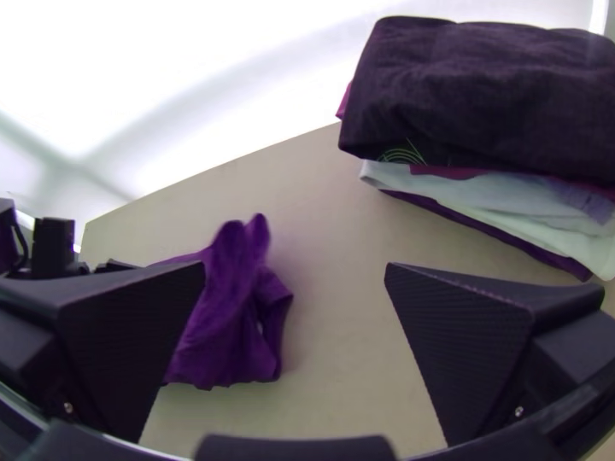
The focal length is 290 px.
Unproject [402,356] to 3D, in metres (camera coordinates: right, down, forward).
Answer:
(0.107, 0.144, 0.298)

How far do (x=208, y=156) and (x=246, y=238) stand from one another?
360 millimetres

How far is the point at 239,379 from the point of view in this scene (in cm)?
33.1

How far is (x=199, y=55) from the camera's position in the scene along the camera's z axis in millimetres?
389

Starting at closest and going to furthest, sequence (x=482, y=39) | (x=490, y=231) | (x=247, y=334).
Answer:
(x=482, y=39), (x=490, y=231), (x=247, y=334)

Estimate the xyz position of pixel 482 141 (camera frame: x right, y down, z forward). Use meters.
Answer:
(0.139, -0.066, 0.194)

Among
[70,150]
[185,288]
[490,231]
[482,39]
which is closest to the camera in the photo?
[185,288]

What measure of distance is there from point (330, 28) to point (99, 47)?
39.0cm

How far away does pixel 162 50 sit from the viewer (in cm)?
36.6

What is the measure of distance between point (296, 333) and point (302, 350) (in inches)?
0.94

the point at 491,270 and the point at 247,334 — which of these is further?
the point at 247,334

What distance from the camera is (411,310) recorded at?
9.0 cm

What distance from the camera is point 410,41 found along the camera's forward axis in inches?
9.64

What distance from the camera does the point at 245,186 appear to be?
48.2cm

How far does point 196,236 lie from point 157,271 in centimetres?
43.9

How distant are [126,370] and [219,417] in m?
0.389

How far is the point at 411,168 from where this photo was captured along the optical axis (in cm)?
28.1

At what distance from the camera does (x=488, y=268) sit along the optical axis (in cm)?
28.8

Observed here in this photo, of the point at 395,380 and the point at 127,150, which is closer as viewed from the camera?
the point at 395,380

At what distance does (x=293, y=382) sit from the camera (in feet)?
1.103

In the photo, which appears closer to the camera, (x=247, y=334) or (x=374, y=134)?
(x=374, y=134)

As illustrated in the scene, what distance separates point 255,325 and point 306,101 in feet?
1.308

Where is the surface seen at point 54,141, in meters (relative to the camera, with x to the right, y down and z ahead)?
(-0.603, -0.190, 0.478)
